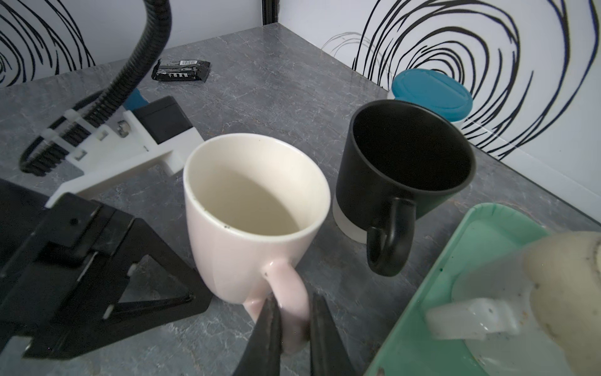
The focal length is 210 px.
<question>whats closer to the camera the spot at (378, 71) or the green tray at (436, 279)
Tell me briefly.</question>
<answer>The closer one is the green tray at (436, 279).</answer>
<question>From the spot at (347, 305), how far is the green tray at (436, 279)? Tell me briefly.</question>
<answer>It's about 3.5 in.</answer>
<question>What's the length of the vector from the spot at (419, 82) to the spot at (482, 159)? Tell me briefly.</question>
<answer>About 6.2 in, straight-line.</answer>
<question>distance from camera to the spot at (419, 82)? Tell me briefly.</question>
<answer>I'd estimate 9.3 in.</answer>
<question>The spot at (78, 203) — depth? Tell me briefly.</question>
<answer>The spot at (78, 203) sits about 3.6 in away.</answer>
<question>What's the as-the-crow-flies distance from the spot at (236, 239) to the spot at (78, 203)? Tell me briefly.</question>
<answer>About 2.9 in apart.</answer>
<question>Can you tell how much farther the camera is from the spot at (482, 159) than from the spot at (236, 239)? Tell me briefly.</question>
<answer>8.2 in more distance.</answer>
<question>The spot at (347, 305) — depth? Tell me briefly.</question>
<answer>It's about 7.1 in away.</answer>
